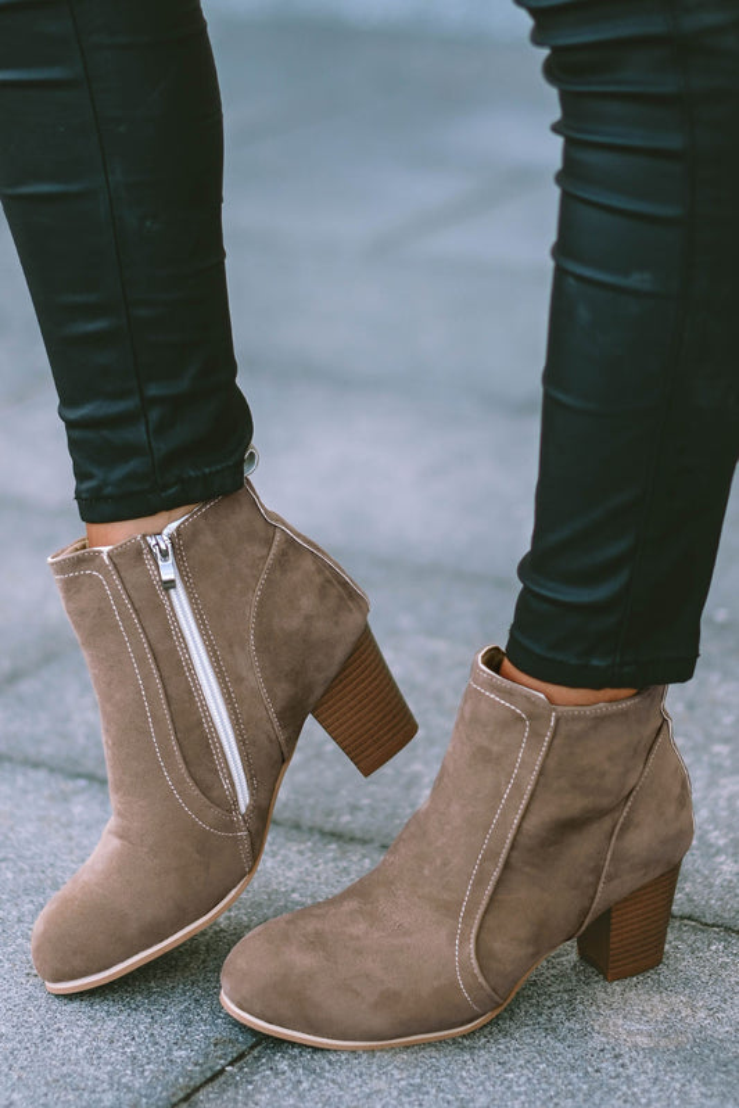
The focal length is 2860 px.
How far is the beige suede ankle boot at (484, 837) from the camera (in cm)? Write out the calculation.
Edges: (650, 688), (350, 1048)
Actual size ≈ 22.9 cm
Size in pixels = sqrt((650 - 350)^2 + (1048 - 688)^2) = 469 px
Distance from the camera = focal length * actual size / size in pixels = 2860 * 22.9 / 469 = 139.6 cm
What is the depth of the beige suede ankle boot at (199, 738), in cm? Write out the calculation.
Edges: (247, 485), (56, 993)
Actual size ≈ 27.3 cm
Size in pixels = sqrt((247 - 56)^2 + (993 - 485)^2) = 543 px
Distance from the camera = focal length * actual size / size in pixels = 2860 * 27.3 / 543 = 143.8 cm
